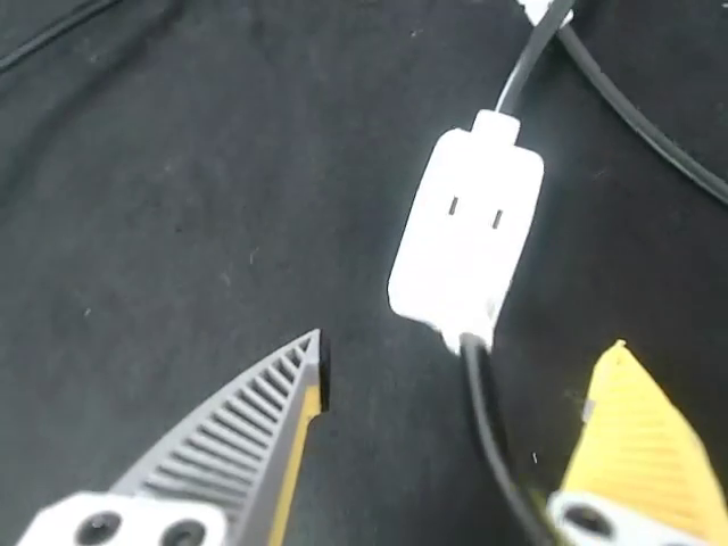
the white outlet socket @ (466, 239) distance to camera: 13 cm.
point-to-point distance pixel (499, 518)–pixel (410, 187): 11 cm.
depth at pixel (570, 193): 15 cm.
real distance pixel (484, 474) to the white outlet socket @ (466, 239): 8 cm.
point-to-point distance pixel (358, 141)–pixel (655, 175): 9 cm.
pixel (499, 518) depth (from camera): 16 cm.
